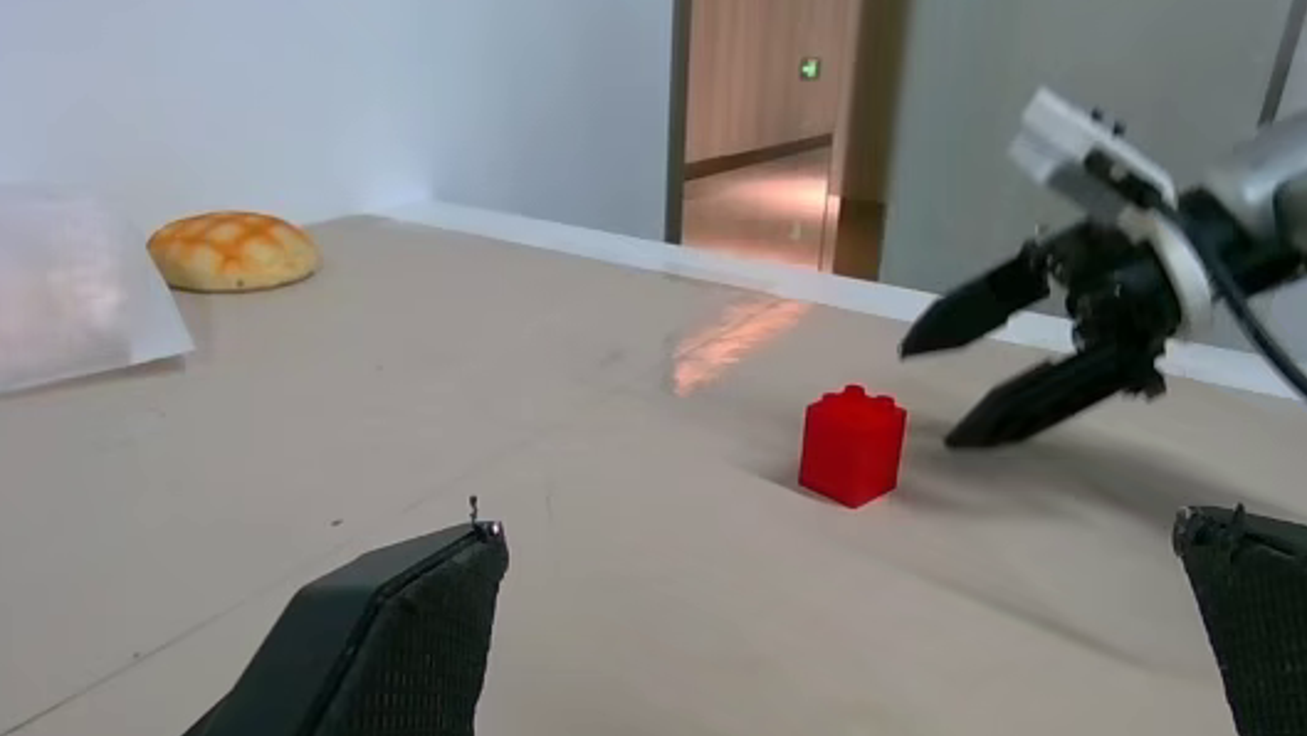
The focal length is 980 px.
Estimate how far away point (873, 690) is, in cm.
29.6
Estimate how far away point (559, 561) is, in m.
0.351
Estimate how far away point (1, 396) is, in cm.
46.1
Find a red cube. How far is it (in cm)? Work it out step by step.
Position in the image: (853, 445)
Edge pixels: (843, 504), (859, 387)
Size in pixels = √((859 − 843)² + (504 − 387)²) = 118 px
Actual size ≈ 4.9 cm
Depth = focal length × actual size ÷ size in pixels = 980 × 4.9 ÷ 118 = 40.7 cm
